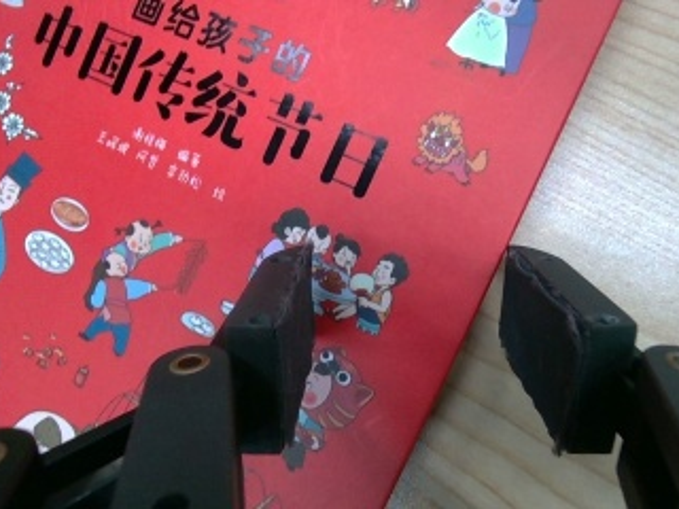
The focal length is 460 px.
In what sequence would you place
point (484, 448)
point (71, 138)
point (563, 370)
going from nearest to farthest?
point (563, 370), point (484, 448), point (71, 138)

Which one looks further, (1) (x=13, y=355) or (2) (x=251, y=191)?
(1) (x=13, y=355)

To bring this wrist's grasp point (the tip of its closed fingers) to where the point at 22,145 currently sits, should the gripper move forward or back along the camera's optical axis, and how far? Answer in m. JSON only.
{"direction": "forward", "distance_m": 0.026}

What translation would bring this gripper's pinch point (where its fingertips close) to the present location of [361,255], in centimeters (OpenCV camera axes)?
(-1.2, -0.6, -1.4)

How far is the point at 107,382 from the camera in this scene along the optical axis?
0.120 meters

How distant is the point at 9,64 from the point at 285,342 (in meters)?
0.131

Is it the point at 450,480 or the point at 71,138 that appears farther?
the point at 71,138

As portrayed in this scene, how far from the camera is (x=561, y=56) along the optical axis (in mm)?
88

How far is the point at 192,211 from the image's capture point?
0.122m

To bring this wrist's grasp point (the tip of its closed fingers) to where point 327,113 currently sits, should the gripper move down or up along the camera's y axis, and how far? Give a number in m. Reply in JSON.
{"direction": "up", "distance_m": 0.037}

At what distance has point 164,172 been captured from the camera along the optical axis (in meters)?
0.125

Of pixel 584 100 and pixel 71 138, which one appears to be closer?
pixel 584 100

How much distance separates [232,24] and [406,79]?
2.14 inches

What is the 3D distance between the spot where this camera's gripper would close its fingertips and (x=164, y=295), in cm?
6.1

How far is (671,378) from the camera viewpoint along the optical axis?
5.7 cm

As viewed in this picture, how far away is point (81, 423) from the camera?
12.2cm

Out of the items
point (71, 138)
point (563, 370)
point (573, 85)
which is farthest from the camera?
point (71, 138)

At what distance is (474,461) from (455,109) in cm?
8.3

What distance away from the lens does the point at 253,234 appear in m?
0.103

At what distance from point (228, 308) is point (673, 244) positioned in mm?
102

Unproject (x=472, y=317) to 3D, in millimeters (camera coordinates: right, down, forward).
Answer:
(27, 13, 91)

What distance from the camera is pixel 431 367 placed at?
0.093 metres

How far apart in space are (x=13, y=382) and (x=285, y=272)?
0.100 metres

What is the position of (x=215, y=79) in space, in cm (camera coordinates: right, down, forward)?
(-3.2, -4.6, 12.2)

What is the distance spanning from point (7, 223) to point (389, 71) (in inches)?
4.60

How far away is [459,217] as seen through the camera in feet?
0.302

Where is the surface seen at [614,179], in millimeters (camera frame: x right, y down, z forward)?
(65, -18, 104)
